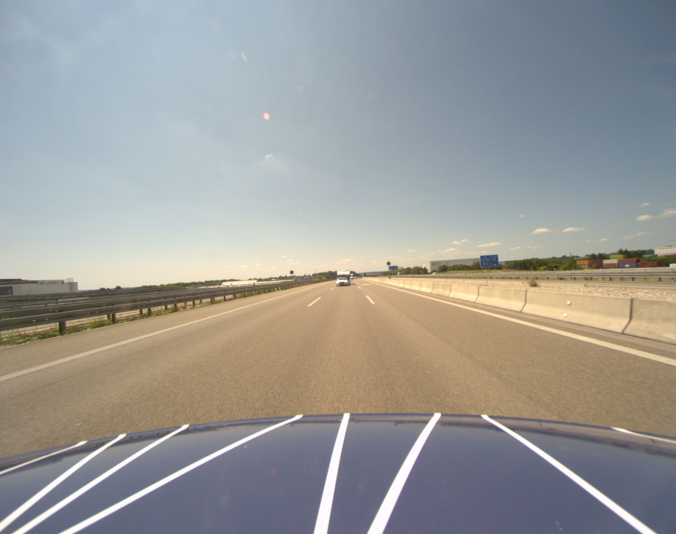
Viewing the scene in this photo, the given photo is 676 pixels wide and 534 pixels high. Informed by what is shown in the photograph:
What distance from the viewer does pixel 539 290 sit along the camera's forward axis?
1071 centimetres

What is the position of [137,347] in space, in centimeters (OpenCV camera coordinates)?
(-526, 213, 715)

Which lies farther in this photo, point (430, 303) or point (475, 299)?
point (430, 303)

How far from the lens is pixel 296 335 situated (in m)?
7.72

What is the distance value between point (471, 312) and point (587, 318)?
3.88m

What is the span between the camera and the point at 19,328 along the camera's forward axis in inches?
316

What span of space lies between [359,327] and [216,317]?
7.27 metres

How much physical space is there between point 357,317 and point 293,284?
116 ft

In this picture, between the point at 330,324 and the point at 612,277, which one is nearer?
the point at 330,324

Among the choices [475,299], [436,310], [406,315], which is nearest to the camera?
[406,315]

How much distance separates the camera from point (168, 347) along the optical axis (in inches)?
277

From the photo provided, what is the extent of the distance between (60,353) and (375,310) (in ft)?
33.6

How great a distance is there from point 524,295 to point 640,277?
895 inches

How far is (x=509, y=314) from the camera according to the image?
9708 mm

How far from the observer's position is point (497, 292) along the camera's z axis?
11001mm

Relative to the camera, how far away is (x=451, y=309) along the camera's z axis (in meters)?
11.6

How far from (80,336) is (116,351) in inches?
145

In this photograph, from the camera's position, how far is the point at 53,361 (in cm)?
617

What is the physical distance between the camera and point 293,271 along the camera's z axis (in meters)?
52.2

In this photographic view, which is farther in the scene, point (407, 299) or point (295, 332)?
point (407, 299)

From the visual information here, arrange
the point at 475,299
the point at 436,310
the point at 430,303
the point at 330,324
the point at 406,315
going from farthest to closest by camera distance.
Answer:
the point at 430,303 → the point at 475,299 → the point at 436,310 → the point at 406,315 → the point at 330,324

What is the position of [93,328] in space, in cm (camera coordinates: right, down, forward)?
(-924, 235, 1038)

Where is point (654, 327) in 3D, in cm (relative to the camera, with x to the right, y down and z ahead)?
(637, 121, 513)
